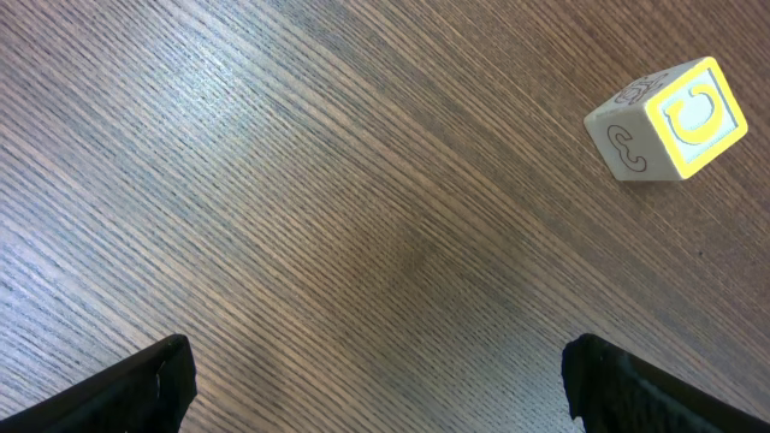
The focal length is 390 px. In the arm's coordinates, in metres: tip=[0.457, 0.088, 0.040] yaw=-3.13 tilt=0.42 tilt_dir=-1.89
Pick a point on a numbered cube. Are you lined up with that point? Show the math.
Numbered cube: at (669, 122)
Where the gripper would land: (363, 297)
Error right in the picture ≈ 0.097 m
Error up in the picture ≈ 0.064 m
Picture right, in the arm's axes = (cos(yaw), sin(yaw)) = (cos(-3.13), sin(-3.13)) = (-1.000, -0.012)
Picture up, in the arm's axes = (-sin(yaw), cos(yaw)) = (0.012, -1.000)
Move = error right * picture right + error up * picture up = 0.097 * (-1.000, -0.012) + 0.064 * (0.012, -1.000) = (-0.096, -0.065) m
New position = tip + move = (0.457, 0.088) + (-0.096, -0.065) = (0.361, 0.023) m
Distance to move = sqrt((-0.096)^2 + (-0.065)^2) = 0.116 m
Lined up (within 0.02 m)? 0.116 >= 0.02, so no
